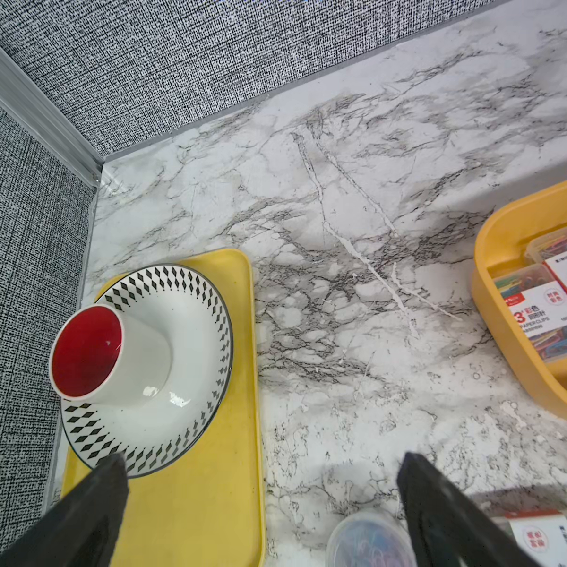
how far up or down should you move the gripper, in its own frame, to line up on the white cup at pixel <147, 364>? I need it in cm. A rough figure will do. The up/down offset of the white cup at pixel <147, 364> from the tool axis, in the tool frame, is 11 cm down.
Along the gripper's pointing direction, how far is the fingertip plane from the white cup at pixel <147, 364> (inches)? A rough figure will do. 7 in from the fingertips.
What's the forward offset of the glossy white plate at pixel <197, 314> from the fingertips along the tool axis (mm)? 234 mm in the pointing direction.
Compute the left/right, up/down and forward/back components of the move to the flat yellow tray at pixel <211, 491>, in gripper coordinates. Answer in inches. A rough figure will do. Using the gripper's own axes, the move from the fingertips to the flat yellow tray at pixel <211, 491> is 2 in to the left, 8 in down and 5 in forward.
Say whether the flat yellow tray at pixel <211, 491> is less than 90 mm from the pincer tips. no
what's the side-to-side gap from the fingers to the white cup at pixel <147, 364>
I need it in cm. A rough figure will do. My estimate is 10 cm to the left.
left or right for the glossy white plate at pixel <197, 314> Left!
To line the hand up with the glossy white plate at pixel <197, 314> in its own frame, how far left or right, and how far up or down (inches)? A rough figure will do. Shift 3 in to the left and 4 in down.
